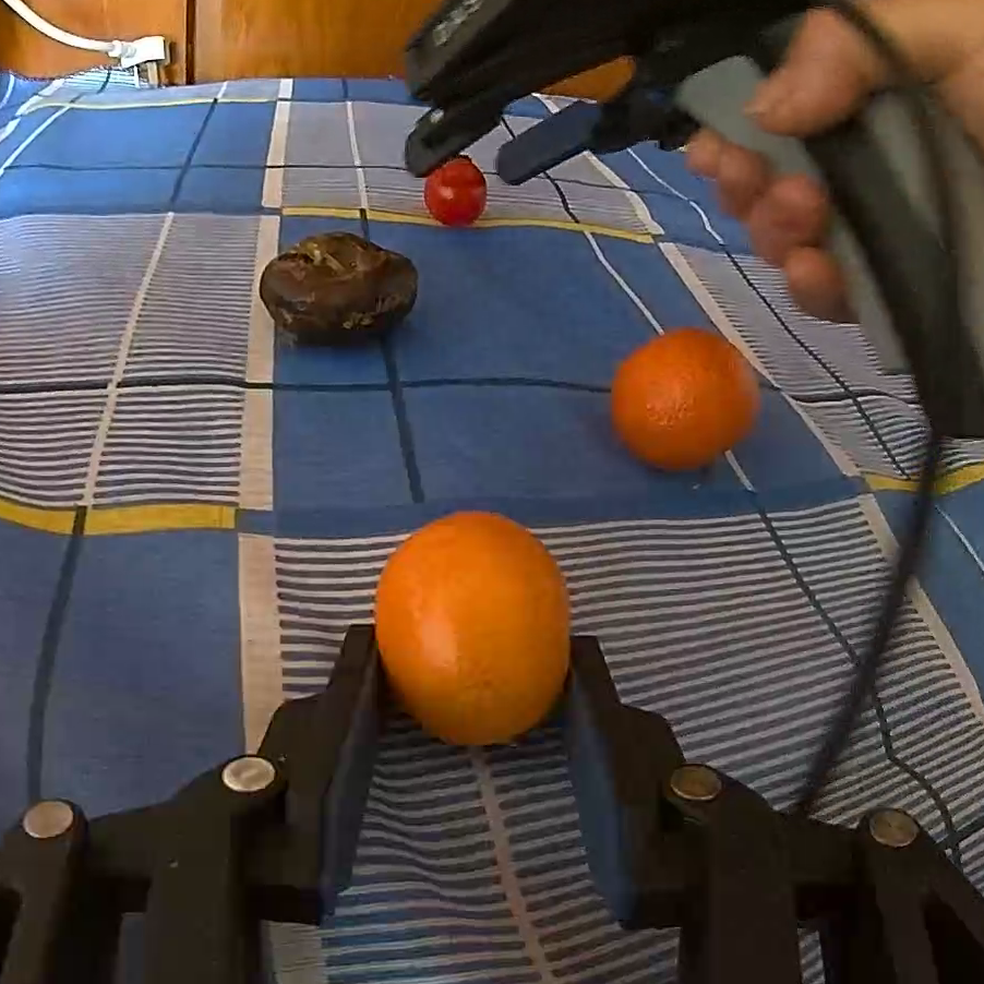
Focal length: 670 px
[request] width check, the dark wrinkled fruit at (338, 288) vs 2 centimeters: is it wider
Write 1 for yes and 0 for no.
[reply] 1
